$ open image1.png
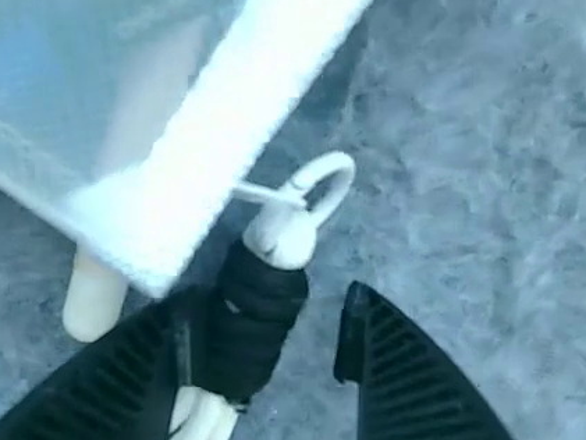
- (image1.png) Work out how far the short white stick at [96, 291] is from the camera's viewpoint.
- Roughly 122 millimeters from the viewpoint.
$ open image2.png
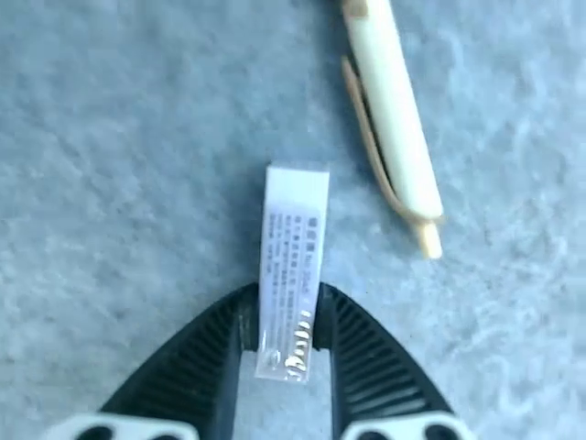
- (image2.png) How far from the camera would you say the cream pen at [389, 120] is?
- Maybe 100 millimeters.
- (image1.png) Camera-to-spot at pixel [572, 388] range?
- Its depth is about 139 millimeters.
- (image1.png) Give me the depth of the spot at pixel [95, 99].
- Around 117 millimeters.
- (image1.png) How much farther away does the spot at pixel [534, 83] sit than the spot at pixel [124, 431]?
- Around 29 millimeters, I think.
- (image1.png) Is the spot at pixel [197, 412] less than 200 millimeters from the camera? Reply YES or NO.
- YES
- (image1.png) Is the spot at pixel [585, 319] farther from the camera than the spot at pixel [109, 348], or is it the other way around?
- It would be the spot at pixel [585, 319].
